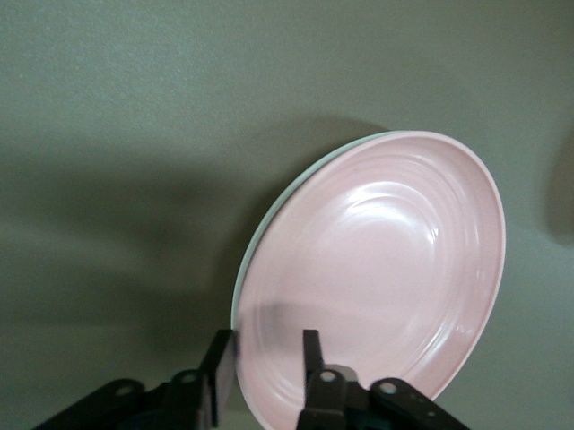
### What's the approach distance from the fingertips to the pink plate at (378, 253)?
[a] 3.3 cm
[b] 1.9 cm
a

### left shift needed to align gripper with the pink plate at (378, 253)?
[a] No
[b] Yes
a

